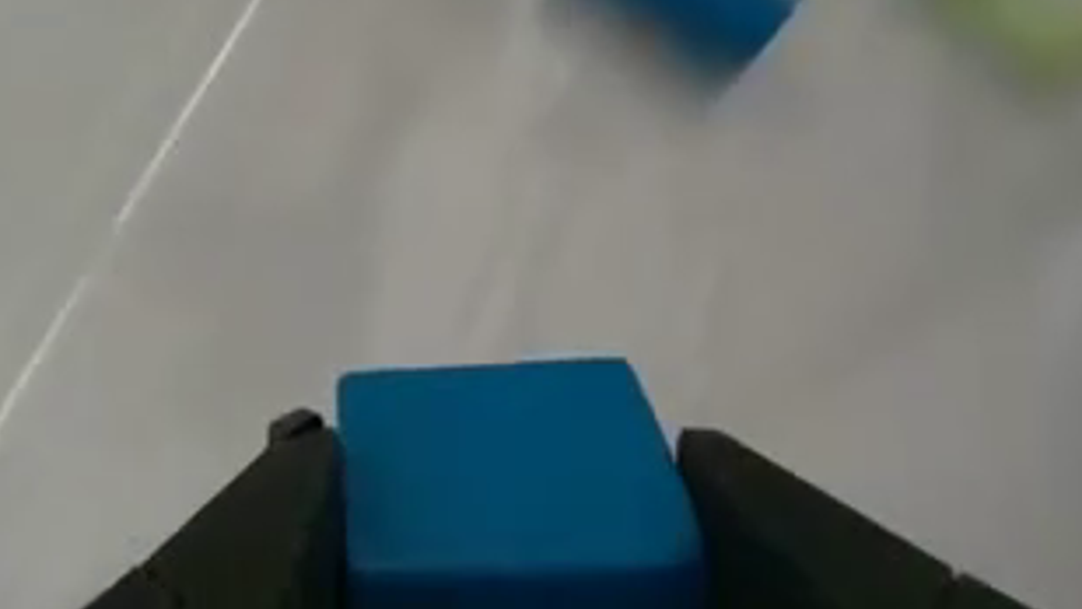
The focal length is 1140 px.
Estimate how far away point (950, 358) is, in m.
0.30
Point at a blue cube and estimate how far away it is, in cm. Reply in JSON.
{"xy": [516, 565], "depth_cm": 8.7}
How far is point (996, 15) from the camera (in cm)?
37.9
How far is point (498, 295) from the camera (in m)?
0.27
